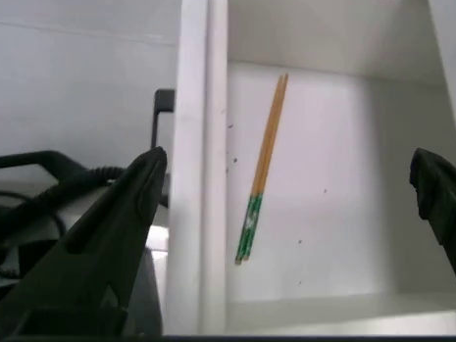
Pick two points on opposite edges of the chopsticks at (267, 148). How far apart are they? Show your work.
Real size ≈ 23.2 cm
Edges: (241, 264), (284, 74)
Size in pixels = √((284 − 241)² + (264 − 74)²) = 195 px
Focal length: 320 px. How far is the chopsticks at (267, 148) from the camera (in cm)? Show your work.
Depth = focal length × real size ÷ size in pixels = 320 × 23.2 ÷ 195 = 38.1 cm
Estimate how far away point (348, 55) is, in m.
0.382
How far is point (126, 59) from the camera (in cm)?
76.4
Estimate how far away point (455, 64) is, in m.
0.225
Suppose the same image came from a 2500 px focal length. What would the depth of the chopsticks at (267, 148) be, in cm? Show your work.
Depth = focal length × real size ÷ size in pixels = 2500 × 23.2 ÷ 195 = 297.4 cm
